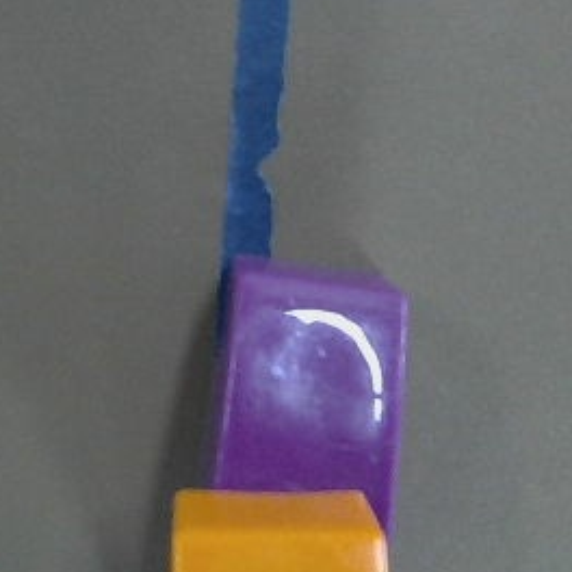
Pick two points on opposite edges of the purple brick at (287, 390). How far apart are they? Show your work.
Actual span ~ 3.1 cm
Endpoints: (221, 384), (400, 401)
Apparent span = sqrt((400 - 221)**2 + (401 - 384)**2) = 180 px
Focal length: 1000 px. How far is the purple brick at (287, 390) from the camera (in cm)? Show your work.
Distance from the camera = focal length * actual span / apparent span = 1000 * 3.1 / 180 = 17.2 cm
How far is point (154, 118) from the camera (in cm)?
19.3
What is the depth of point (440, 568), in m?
0.202
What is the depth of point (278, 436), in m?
0.169
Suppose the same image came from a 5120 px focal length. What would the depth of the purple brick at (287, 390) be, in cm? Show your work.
Distance from the camera = focal length * actual span / apparent span = 5120 * 3.1 / 180 = 88.2 cm
